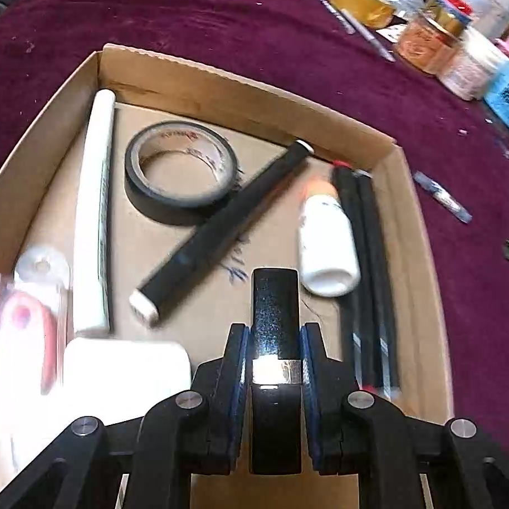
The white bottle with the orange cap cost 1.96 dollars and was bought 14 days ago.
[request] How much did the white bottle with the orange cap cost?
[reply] The white bottle with the orange cap cost 1.96 dollars.
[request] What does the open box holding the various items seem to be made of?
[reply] Brown cardboard
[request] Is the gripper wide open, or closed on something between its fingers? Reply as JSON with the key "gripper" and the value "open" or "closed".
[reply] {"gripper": "closed"}
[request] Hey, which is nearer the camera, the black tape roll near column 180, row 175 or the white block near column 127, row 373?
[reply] The white block
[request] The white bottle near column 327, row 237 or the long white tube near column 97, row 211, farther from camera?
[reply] The white bottle
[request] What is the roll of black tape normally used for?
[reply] It is normally used for sticking, wrapping or sealing things.
